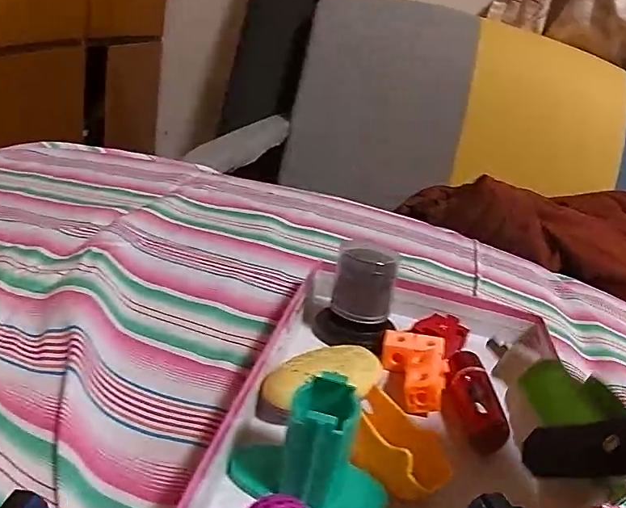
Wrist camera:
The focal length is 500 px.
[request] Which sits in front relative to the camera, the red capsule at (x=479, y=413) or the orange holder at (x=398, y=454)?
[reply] orange holder
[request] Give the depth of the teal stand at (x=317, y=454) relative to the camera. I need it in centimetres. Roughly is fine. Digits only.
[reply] 19
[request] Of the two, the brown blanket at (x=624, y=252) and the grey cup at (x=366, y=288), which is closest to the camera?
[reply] grey cup
